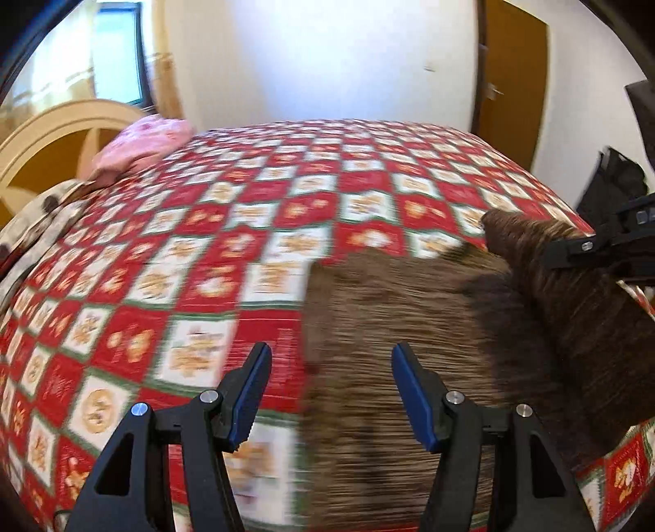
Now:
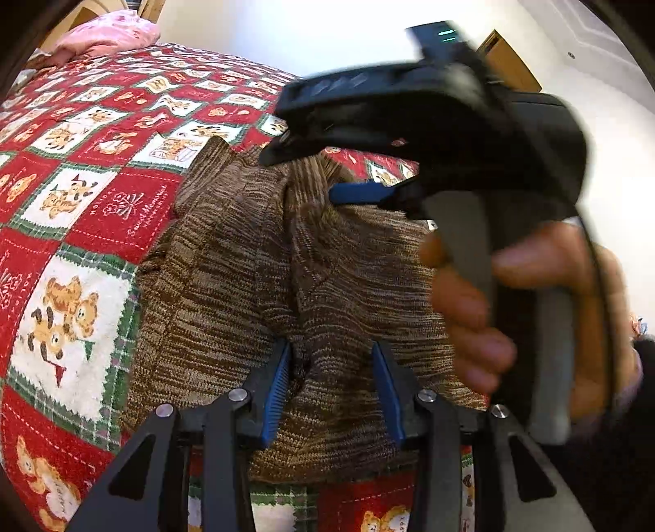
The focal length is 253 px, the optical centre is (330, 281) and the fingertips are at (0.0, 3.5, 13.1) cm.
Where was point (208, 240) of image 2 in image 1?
[349, 392]
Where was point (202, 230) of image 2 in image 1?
[341, 385]
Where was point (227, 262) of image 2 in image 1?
[371, 404]
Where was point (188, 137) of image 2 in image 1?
[281, 258]
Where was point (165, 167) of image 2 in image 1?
[278, 305]
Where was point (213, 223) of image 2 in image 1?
[347, 376]
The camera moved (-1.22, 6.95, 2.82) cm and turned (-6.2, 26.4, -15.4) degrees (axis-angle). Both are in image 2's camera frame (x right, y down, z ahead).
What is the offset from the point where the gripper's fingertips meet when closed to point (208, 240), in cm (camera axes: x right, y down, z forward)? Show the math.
In image 1: (349, 392)
Lens distortion: too large to triangulate
Depth by eye ≈ 12.1 cm
Right of the camera ≈ -6.4 cm
Down from the camera ≈ -2.2 cm
Offset = (right, down, depth) − fingertips = (-6.4, -2.2, 12.1) − (0.0, 3.5, 13.1) = (-6.4, -5.7, -1.0) cm
Would closing now pinch that exact spot? no
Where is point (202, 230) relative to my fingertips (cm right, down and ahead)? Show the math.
In image 1: (341, 385)
Lens distortion: too large to triangulate
Depth by eye ≈ 11.9 cm
Right of the camera ≈ -6.8 cm
Down from the camera ≈ -2.7 cm
Offset = (right, down, depth) − fingertips = (-6.8, -2.7, 11.9) − (0.0, 3.5, 13.1) = (-6.8, -6.2, -1.2) cm
Would closing now pinch that exact spot? no
